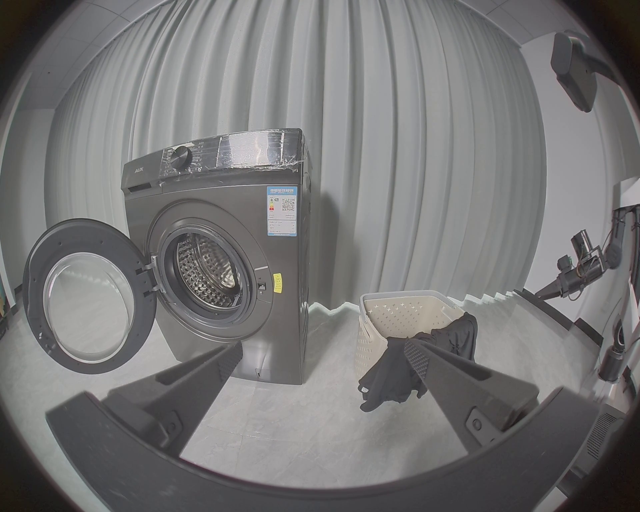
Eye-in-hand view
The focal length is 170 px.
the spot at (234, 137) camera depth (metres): 0.317
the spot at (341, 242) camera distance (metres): 0.944
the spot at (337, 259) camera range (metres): 0.969
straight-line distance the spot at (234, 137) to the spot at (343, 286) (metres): 0.945
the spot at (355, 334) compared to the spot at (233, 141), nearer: spot at (233, 141)
